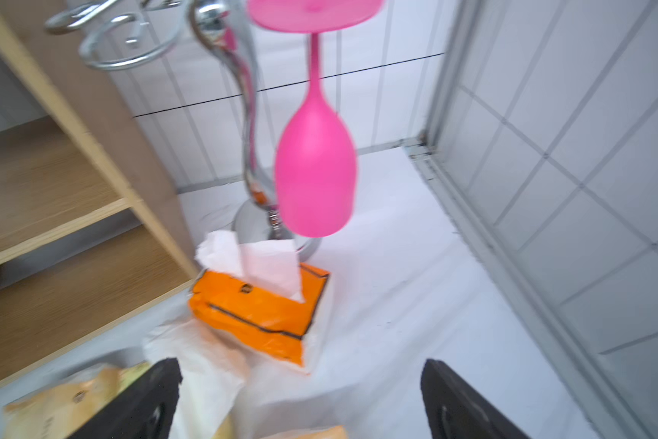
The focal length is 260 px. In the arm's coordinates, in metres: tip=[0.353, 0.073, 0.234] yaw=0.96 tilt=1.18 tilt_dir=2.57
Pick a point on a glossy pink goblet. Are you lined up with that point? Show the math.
Glossy pink goblet: pixel (314, 170)
Where the gripper would land if it went straight down: (324, 427)
Error right in the image ≈ 0.006 m, after correcting for the viewing angle (in raw pixels, the point is left of the landing spot)
Error up in the image ≈ 0.141 m
Image right, in the arm's axes = (cos(yaw), sin(yaw)) = (cos(0.96), sin(0.96)) = (0.574, 0.819)
Image up, in the arm's axes = (-sin(yaw), cos(yaw)) = (-0.819, 0.574)
Move = error right * image right + error up * image up = 0.006 * (0.574, 0.819) + 0.141 * (-0.819, 0.574) = (-0.112, 0.086) m
Target = tip + move = (0.353, 0.073) + (-0.112, 0.086) = (0.241, 0.159) m
Distance to move = sqrt((-0.112)^2 + 0.086^2) = 0.141 m
Lined up (within 0.02 m)? 0.141 >= 0.02, so no
